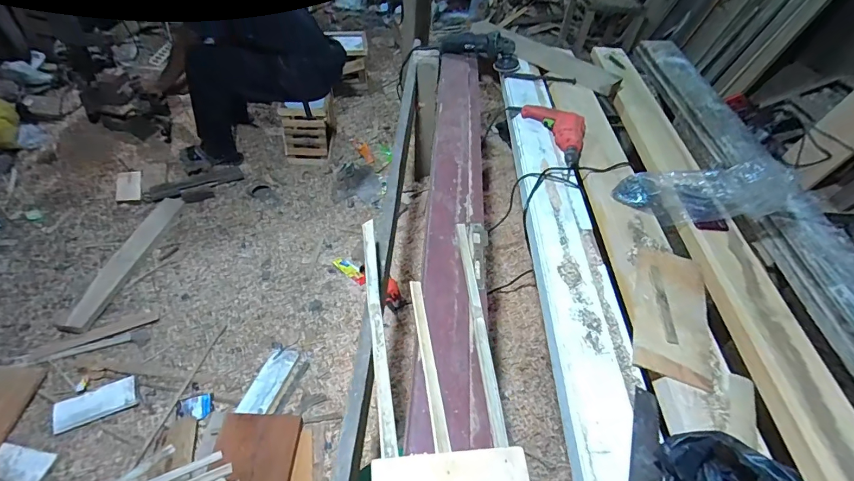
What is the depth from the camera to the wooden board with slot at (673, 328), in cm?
77.5
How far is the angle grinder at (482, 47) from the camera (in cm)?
143.5
